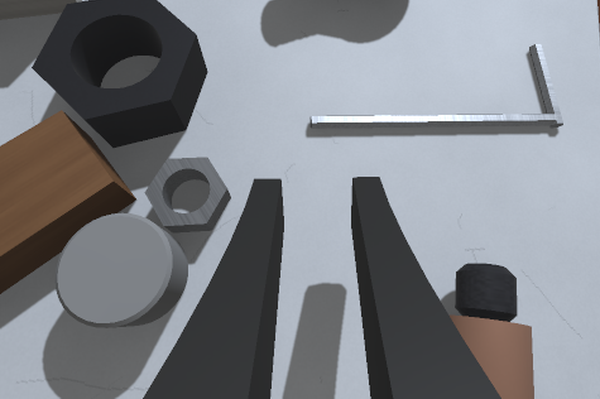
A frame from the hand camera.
Need to align with the cylinder at x=120, y=272: what's my horizontal and vertical correction, in cm? Use a full sentence.
Aligning the claw with the cylinder at x=120, y=272 in the gripper frame takes 4.6 cm left and 0.8 cm down.

Relative to the gripper's current aim, how far over and up or down is the plug at x=490, y=336, in cm? Use a full sentence.
To face the plug at x=490, y=336 head-on, the hand should translate 4.1 cm right and 2.3 cm down.

How far is the nut at x=111, y=42 laterally from where the fingertips are, in cm? Use a full sentence.
The horizontal offset in the image from the tool tip to the nut at x=111, y=42 is 6.3 cm left.

Is the nut at x=174, y=179 less than 11 cm away from the gripper tips or not? Return a boolean.
True

What's the distance from the claw tips to the block at x=51, y=193, in cm? Use a full sentence.
The distance from the fingertips to the block at x=51, y=193 is 6.6 cm.

The hex key at x=461, y=120, left or right of the fingertips, and how much, in cm? Use a full sentence.
Measured sideways from the fingers, the position of the hex key at x=461, y=120 is 4.8 cm right.

